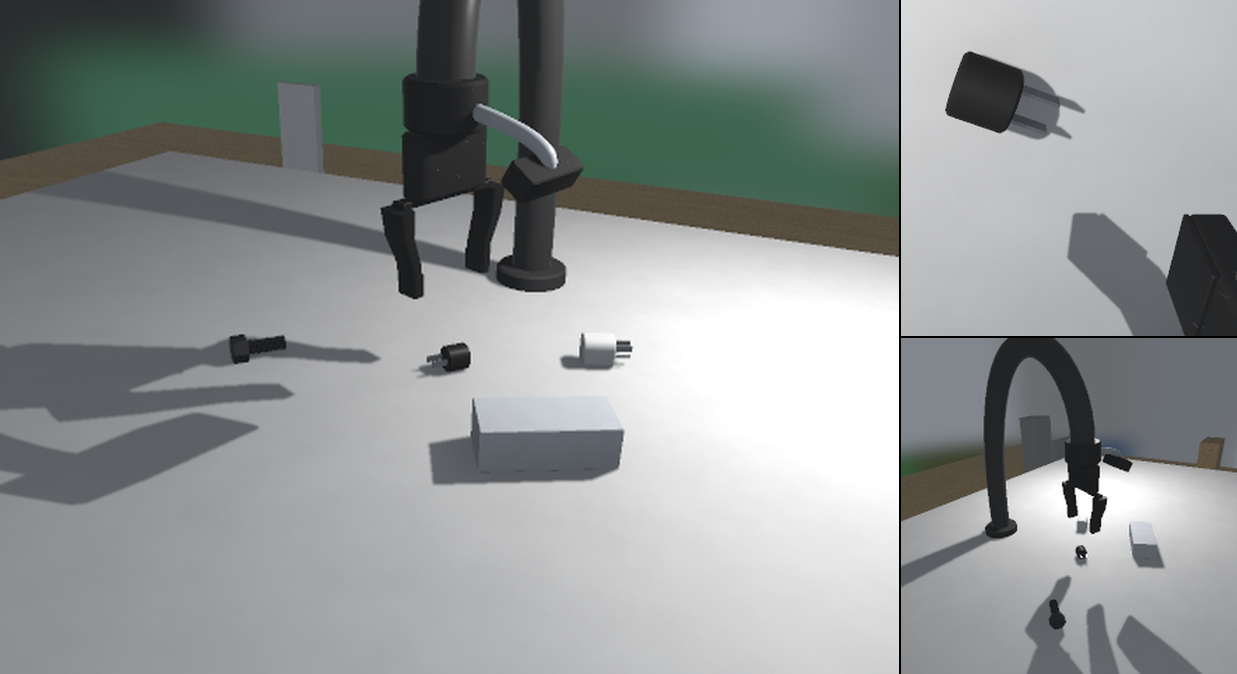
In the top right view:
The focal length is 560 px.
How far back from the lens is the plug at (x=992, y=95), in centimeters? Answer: 19.9
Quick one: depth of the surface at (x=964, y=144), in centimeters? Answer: 23.8
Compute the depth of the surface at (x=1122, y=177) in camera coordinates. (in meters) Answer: 0.254
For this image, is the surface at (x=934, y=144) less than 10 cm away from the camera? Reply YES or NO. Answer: NO
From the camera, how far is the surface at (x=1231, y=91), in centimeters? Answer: 23.6
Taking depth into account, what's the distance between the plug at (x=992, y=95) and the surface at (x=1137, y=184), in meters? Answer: 0.088
